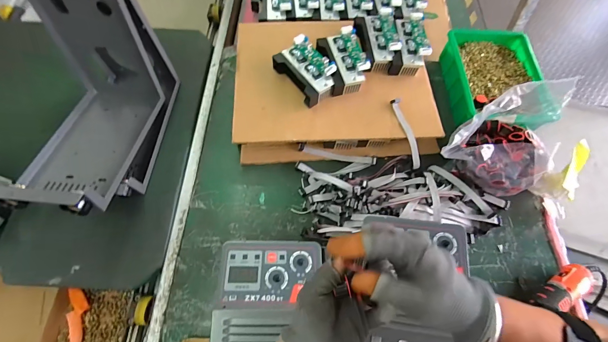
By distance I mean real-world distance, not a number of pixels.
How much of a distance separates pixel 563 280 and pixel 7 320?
3.548 feet

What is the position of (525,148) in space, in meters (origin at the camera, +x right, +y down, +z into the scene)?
(0.396, -0.041, 0.514)

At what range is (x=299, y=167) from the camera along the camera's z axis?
563 mm

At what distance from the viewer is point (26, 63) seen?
785 mm

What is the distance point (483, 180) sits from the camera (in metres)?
0.512

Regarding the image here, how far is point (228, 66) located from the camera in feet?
2.224

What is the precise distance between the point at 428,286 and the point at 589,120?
4.272ft

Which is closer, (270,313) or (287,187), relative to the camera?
(270,313)

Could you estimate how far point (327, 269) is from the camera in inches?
11.86

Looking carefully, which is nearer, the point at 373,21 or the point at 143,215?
the point at 143,215

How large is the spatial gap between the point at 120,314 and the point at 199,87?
18.92 inches

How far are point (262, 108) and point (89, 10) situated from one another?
322 millimetres

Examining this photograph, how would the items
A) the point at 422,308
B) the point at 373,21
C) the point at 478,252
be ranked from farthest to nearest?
the point at 373,21 > the point at 478,252 > the point at 422,308

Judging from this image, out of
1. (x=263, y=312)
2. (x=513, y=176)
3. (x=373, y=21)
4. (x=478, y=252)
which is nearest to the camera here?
(x=263, y=312)

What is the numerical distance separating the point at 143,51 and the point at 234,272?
0.420 m

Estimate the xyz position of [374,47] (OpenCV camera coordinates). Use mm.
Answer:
(142, -250, 581)

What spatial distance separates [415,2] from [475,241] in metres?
0.545

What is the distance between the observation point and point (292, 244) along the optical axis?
443 millimetres

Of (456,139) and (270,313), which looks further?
(456,139)

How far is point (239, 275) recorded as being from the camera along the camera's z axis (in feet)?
1.371

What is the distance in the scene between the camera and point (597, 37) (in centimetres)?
172.9

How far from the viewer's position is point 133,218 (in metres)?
0.530

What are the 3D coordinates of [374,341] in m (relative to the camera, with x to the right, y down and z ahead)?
(0.099, 0.238, 0.402)
